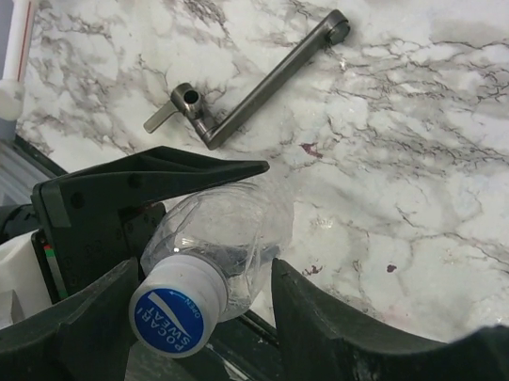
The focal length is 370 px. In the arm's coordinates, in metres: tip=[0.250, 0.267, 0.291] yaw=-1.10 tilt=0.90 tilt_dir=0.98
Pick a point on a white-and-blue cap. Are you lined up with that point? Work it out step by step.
White-and-blue cap: at (173, 315)
Going straight down, the gripper lands at: (355, 208)
Offset right in the image ≈ 0.008 m (measured parallel to the ground, though from here the point appears left of the landing spot)
Offset up in the image ≈ -0.008 m
Image right, in the arm's axes = (cos(yaw), sin(yaw)) = (cos(-1.10), sin(-1.10)) = (0.454, -0.891)
Image up, in the arm's axes = (-sin(yaw), cos(yaw)) = (0.891, 0.454)
Move = offset right * image right + offset up * image up = 0.008 * (0.454, -0.891) + (-0.008) * (0.891, 0.454) = (-0.003, -0.011) m
Goal = tip + move = (0.250, 0.267) + (-0.003, -0.011) = (0.247, 0.256) m
Distance to move = sqrt((-0.003)^2 + (-0.011)^2) = 0.011 m
Lined up (within 0.02 m)? 0.011 < 0.02, so yes
